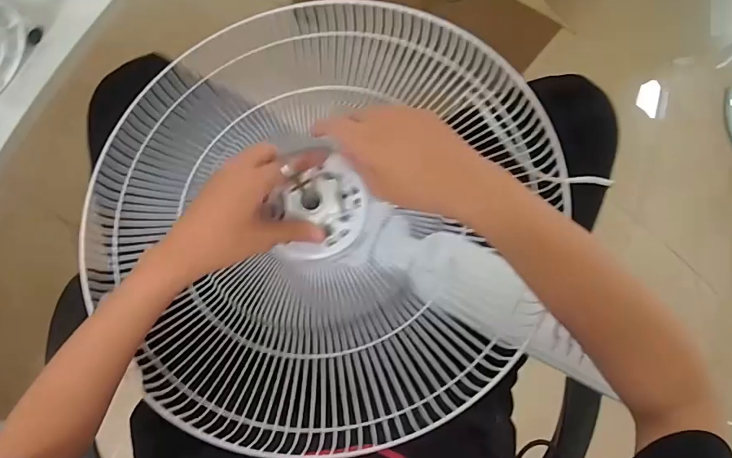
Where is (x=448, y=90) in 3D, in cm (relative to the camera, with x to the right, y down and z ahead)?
(8.6, -13.9, 48.7)

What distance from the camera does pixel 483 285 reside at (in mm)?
407

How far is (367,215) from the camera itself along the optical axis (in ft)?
1.48

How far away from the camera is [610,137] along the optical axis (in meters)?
0.53

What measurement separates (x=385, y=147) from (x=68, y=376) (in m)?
0.29

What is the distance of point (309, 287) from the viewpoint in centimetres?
42.8

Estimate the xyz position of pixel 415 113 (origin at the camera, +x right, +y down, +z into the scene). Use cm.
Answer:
(4.3, -9.4, 40.3)

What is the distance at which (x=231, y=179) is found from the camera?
402 mm

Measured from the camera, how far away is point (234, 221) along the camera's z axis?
1.262 feet

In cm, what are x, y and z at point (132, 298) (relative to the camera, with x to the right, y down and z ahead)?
(-16.9, 4.9, 33.3)

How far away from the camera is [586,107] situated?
0.52 m

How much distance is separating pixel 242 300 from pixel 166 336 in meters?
0.08

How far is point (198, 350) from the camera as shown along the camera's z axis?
0.41 m

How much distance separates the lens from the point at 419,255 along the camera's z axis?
0.45 metres

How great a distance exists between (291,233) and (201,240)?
0.08 m
